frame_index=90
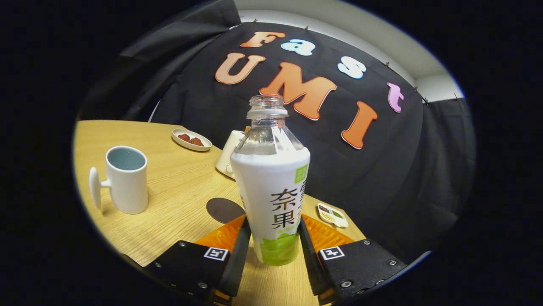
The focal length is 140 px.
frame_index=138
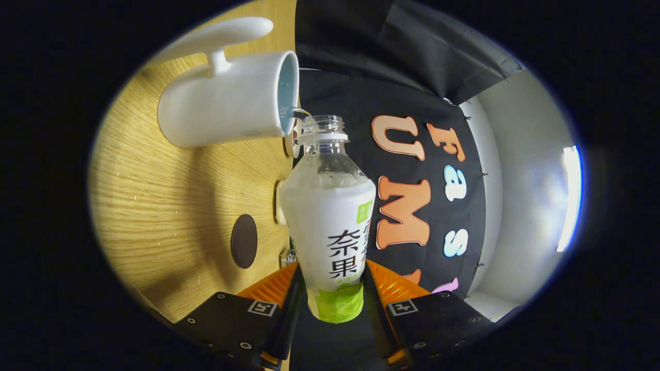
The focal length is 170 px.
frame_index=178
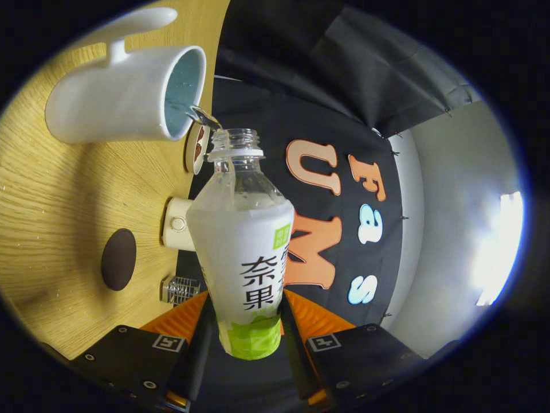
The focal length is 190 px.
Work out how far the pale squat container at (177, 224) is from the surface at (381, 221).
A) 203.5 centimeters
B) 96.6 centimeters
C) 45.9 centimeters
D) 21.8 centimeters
B
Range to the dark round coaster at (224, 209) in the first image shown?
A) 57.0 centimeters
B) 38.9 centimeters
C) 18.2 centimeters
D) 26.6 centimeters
D
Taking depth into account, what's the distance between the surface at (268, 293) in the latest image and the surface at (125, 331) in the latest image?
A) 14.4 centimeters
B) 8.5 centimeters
B
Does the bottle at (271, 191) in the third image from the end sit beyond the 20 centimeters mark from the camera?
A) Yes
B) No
B
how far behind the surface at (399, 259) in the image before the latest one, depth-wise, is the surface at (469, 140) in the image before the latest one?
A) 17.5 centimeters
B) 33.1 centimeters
A
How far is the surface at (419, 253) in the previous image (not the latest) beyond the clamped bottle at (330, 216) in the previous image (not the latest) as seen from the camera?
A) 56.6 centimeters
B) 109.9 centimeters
A
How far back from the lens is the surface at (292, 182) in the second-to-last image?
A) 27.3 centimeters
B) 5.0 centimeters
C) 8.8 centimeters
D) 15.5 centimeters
C
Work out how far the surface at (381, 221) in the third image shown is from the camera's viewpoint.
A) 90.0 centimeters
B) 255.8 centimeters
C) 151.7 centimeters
A
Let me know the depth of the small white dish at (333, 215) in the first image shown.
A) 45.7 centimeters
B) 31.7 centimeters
A
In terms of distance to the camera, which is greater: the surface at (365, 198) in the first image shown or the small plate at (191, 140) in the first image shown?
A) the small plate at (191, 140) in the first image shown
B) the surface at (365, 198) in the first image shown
B
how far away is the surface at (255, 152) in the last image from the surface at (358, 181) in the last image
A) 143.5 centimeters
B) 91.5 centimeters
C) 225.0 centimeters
B
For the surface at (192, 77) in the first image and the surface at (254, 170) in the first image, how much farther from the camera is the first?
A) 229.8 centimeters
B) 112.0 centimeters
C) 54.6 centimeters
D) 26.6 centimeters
C
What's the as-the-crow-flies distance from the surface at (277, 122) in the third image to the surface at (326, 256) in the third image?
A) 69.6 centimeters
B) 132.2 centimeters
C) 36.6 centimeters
A
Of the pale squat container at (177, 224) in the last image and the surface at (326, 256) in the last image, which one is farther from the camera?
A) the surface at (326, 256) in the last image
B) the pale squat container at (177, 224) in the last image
A
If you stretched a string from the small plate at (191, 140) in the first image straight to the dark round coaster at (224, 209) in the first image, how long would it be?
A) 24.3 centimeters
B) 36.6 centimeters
B
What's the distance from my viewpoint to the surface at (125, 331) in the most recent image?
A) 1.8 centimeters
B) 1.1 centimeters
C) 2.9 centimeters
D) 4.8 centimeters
D
